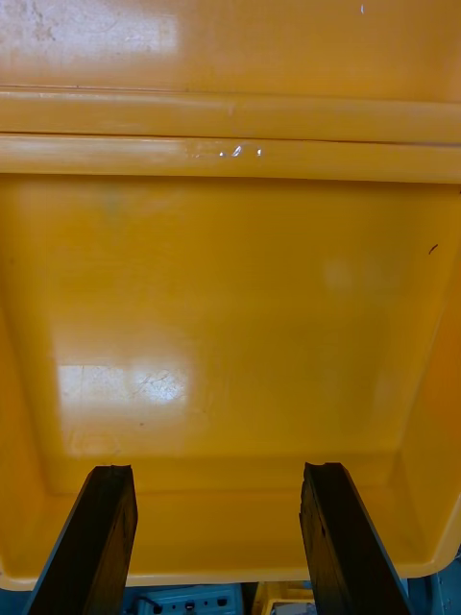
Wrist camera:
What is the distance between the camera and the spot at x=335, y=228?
around 23.4cm
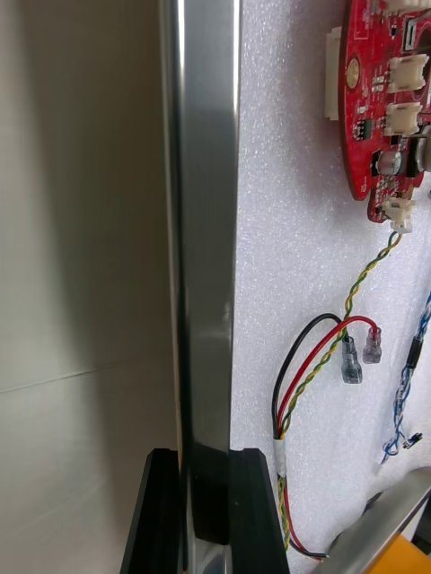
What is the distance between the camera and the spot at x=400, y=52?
around 14.1cm
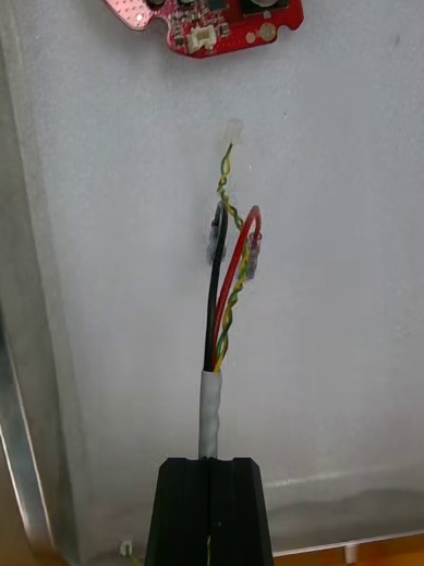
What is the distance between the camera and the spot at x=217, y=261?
around 17.2cm
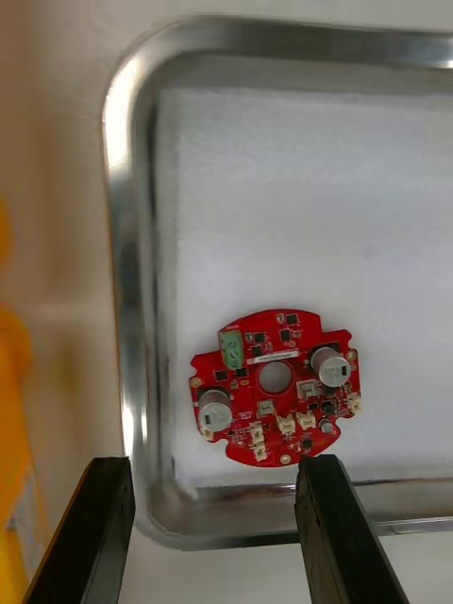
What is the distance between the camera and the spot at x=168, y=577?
around 25.6cm
